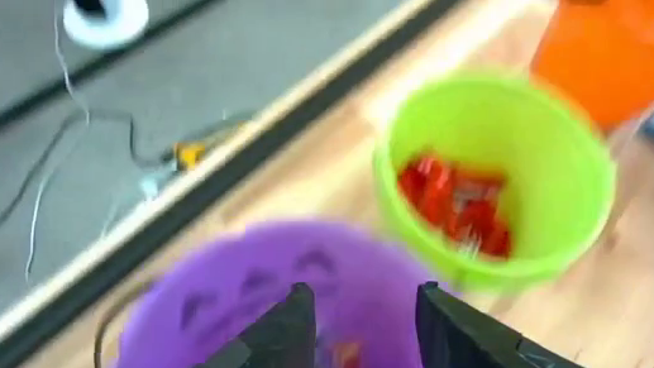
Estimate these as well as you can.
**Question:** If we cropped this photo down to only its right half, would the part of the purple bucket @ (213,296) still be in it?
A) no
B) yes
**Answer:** A

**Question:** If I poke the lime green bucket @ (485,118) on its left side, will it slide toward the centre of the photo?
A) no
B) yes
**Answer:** A

